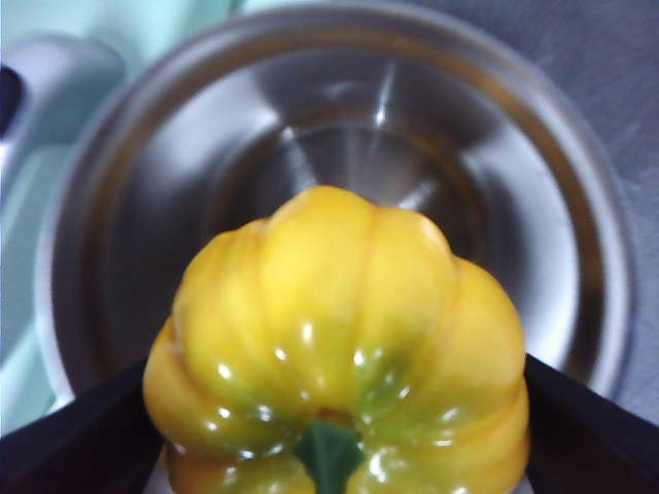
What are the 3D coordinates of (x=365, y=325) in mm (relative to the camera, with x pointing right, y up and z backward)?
(5, -14, -80)

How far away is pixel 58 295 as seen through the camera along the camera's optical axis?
0.443ft

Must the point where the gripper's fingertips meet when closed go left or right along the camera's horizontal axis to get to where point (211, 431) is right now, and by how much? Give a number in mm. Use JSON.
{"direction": "left", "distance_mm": 23}

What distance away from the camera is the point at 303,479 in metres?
0.080

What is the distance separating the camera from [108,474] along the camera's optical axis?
8.9 cm

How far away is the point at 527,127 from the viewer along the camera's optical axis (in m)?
0.176

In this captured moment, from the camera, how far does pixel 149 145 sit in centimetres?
16.0

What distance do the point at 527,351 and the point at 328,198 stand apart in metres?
0.118

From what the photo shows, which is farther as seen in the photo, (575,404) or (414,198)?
(414,198)

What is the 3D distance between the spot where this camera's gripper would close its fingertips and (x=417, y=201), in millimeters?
106

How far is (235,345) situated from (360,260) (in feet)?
0.087

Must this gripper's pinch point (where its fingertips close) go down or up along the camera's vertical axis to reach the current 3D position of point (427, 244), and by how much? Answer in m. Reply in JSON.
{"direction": "up", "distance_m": 0.030}

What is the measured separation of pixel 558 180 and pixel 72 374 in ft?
0.580

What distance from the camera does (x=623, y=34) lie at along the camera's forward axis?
233 mm

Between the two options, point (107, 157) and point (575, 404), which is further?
point (107, 157)

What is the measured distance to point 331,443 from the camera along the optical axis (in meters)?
0.075

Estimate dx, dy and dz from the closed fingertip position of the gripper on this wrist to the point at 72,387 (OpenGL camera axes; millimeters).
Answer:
(-77, -11, -10)

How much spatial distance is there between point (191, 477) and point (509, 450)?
57 millimetres

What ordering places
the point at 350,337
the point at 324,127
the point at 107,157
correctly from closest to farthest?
the point at 350,337 < the point at 107,157 < the point at 324,127

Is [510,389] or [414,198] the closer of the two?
[510,389]

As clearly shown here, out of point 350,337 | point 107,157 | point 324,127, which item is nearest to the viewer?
point 350,337

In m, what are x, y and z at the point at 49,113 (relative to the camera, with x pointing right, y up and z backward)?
(-0.090, 0.041, -0.146)

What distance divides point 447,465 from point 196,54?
0.139 metres

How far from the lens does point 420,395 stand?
0.080 m

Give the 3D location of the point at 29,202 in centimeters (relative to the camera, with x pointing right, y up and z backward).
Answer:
(-10.4, 1.5, -15.8)

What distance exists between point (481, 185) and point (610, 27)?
11.8 centimetres

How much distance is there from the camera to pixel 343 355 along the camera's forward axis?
7.9 centimetres
